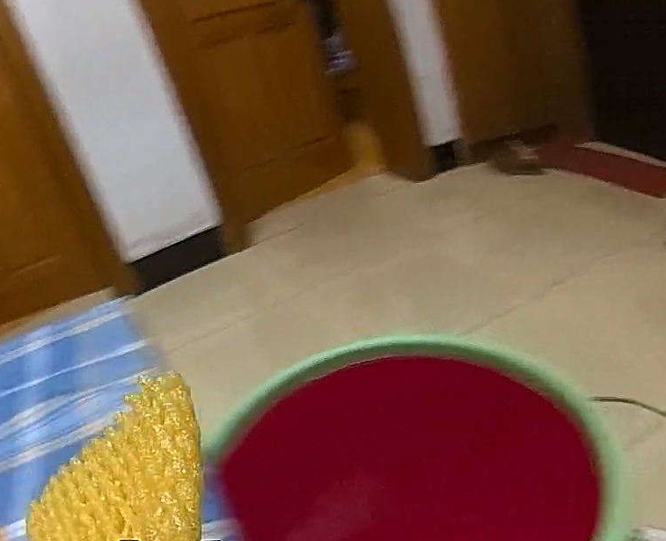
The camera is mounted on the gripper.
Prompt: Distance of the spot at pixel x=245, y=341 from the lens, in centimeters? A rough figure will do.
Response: 144 cm

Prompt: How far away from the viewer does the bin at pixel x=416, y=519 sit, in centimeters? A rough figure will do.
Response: 40 cm

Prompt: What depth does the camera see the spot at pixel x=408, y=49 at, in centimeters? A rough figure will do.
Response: 215 cm

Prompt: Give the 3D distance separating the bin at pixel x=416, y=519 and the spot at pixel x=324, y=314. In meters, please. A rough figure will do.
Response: 1.10 m

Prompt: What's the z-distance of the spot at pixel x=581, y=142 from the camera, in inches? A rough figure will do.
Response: 102 in

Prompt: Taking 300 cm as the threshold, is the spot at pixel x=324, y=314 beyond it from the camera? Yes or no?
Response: no

